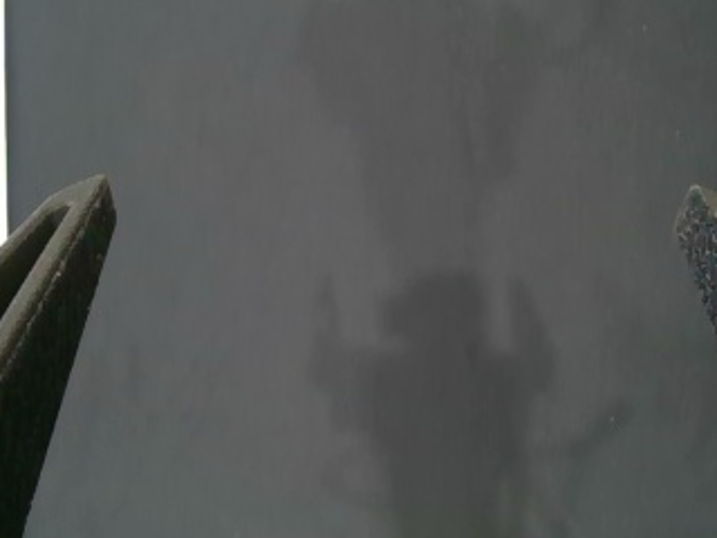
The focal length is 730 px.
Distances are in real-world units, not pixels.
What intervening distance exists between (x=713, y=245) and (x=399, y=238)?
304 mm

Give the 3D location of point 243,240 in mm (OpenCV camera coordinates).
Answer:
(-68, -17, 429)

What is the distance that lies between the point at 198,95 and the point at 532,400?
0.860 ft

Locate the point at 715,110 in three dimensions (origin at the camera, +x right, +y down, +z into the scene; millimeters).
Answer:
(195, -87, 397)

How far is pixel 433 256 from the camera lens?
1.368 feet

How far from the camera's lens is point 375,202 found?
41.9 centimetres

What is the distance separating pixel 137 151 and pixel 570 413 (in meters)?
0.294

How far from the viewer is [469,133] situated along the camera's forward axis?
41.2 cm

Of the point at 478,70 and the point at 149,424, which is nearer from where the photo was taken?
the point at 478,70

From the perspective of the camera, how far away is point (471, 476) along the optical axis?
41.8 centimetres

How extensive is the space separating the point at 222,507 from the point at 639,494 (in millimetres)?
235

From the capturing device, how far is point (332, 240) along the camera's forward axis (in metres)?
0.423

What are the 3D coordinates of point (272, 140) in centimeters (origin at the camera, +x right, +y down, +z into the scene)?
(-5.1, -7.6, 42.5)

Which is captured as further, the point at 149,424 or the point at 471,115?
the point at 149,424

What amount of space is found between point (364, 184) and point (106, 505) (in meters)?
0.248

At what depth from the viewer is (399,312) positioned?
420 mm

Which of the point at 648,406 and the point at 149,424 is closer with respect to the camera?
the point at 648,406

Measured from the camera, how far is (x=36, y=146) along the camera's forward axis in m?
0.441

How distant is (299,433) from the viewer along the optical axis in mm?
428

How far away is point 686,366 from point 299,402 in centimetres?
21.6

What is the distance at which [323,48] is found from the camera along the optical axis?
0.420m
